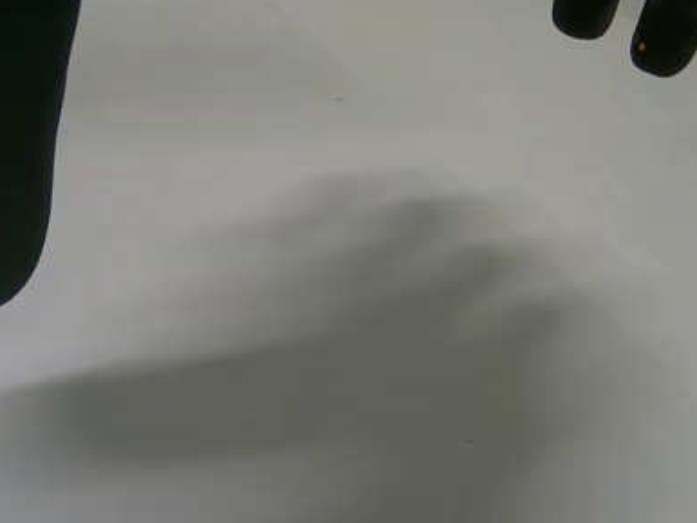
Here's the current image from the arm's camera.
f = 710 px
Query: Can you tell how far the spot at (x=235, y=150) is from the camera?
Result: Depth: 0.221 m.
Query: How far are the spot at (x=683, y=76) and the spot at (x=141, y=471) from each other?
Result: Around 0.473 m, point to point.
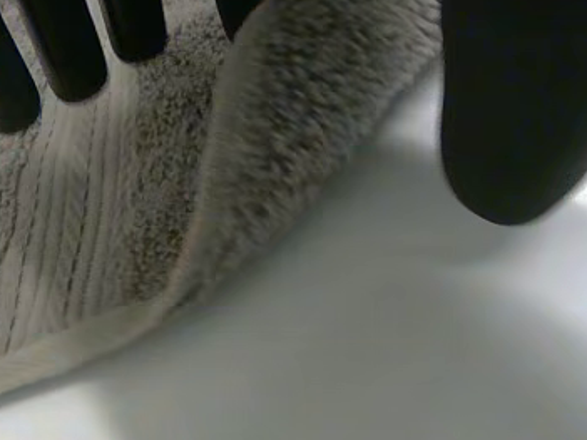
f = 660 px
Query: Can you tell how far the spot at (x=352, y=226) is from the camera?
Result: Depth: 0.133 m.
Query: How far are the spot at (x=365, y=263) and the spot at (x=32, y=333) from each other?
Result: Around 0.077 m, point to point.
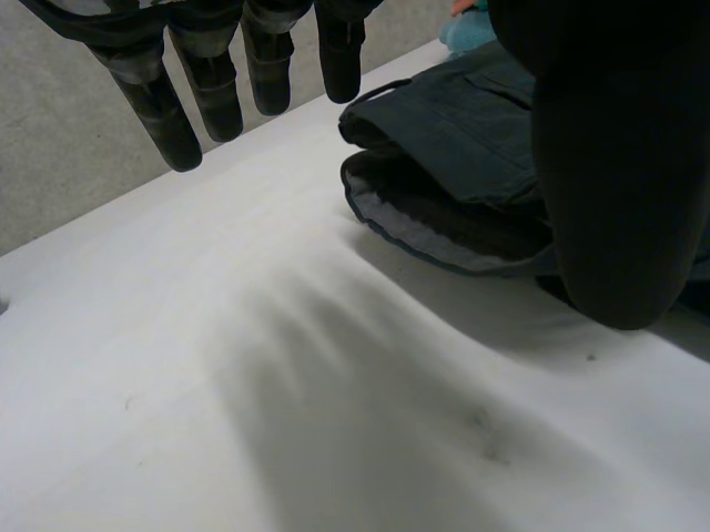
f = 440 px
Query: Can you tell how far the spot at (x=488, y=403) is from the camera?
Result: Depth: 0.168 m.
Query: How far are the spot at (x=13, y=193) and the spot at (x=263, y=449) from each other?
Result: Around 0.626 m, point to point.
